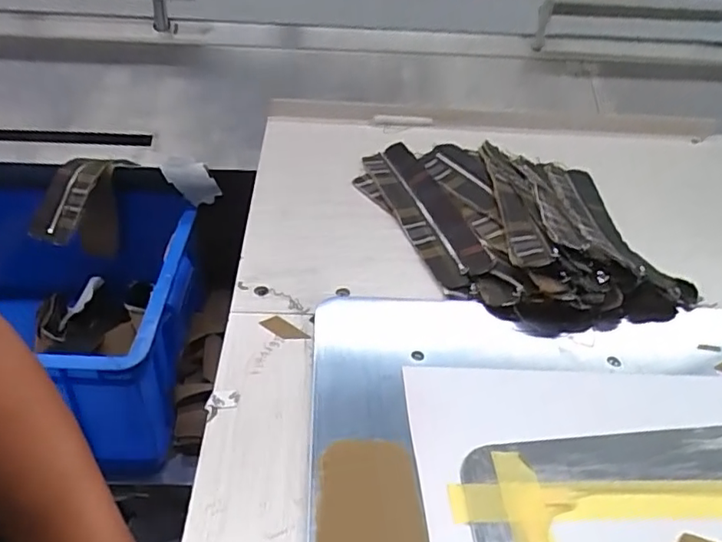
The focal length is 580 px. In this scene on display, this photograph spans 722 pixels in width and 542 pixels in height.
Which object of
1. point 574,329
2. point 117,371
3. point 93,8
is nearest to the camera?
point 574,329

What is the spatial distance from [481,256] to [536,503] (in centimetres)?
23.0

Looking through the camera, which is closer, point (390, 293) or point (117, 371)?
point (390, 293)

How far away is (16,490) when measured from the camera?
324mm

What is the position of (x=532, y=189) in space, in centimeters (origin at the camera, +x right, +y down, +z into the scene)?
(17.4, -8.3, 60.3)

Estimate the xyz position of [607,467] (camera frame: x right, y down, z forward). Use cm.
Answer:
(15.1, 12.0, 36.4)

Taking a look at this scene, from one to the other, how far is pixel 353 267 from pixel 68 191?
0.49m

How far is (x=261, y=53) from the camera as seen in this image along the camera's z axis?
1064 mm

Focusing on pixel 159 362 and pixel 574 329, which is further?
pixel 159 362

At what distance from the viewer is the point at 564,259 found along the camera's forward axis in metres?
0.48

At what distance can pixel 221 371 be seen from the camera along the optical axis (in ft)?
1.38

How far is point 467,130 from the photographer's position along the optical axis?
2.520 feet

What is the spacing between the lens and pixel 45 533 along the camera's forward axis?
1.061ft

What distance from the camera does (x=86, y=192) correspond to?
78.4 cm

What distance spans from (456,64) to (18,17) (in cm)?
83.0

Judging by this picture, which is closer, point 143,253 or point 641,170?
point 641,170

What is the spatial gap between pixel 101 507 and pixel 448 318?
27.9 cm

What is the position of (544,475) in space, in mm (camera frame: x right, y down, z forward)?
(111, 124, 358)

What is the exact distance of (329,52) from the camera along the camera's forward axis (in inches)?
43.31

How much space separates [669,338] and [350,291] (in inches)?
10.22

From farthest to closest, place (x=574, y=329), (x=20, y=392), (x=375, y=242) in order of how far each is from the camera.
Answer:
(x=375, y=242) > (x=574, y=329) > (x=20, y=392)

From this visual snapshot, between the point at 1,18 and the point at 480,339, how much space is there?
3.692 ft

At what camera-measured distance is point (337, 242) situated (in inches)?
21.27
